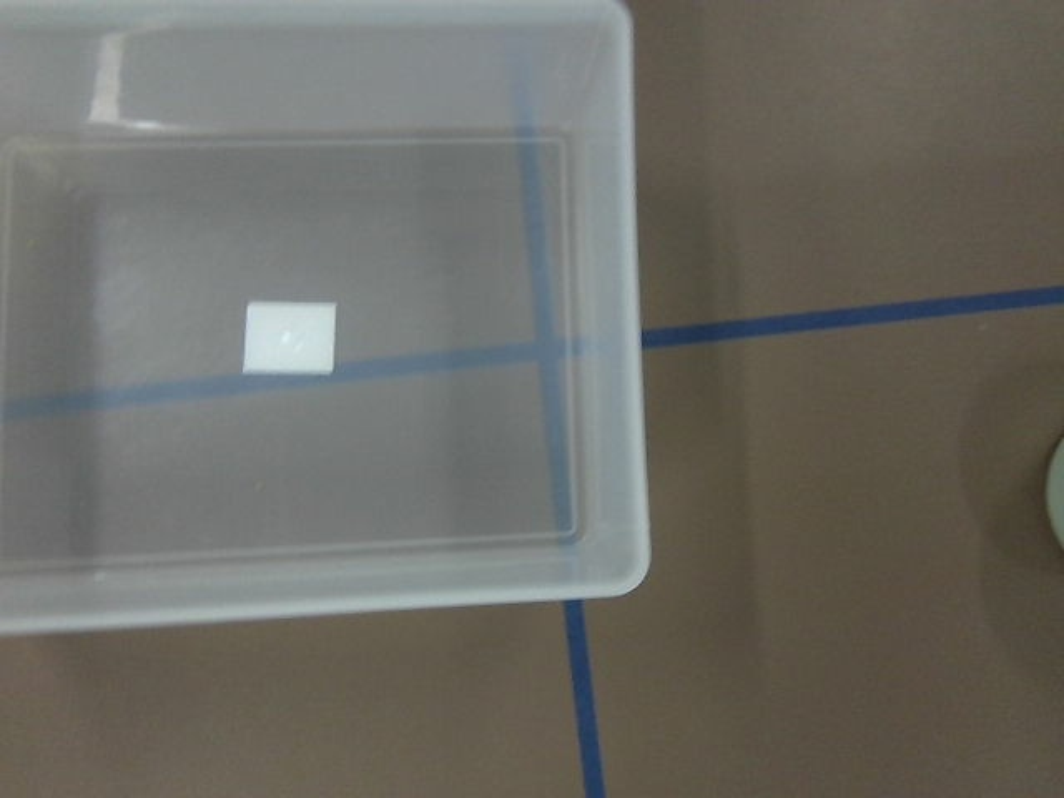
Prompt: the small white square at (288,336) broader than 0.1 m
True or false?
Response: False.

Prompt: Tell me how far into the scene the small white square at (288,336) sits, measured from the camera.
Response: It's roughly 0.402 m from the lens.

